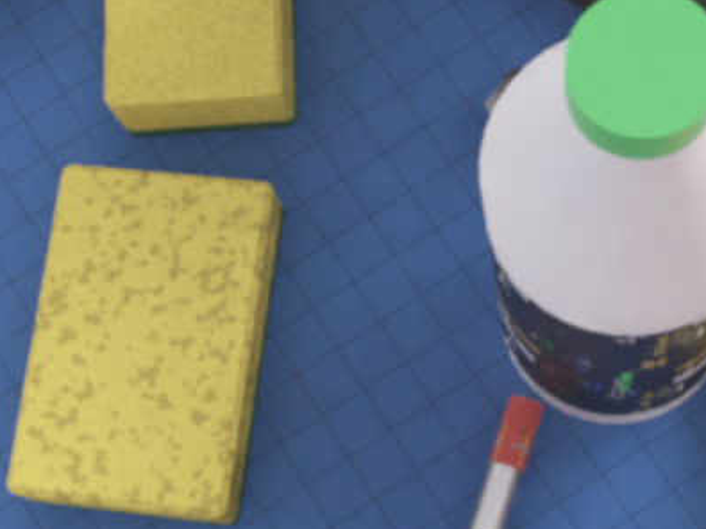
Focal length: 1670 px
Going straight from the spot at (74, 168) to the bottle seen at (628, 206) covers 229 mm.
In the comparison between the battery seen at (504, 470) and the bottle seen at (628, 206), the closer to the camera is the bottle.
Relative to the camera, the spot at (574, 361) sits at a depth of 427 mm.
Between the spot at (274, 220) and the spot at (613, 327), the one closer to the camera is the spot at (613, 327).
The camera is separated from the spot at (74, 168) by 518 mm.
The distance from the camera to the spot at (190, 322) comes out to 501 mm.
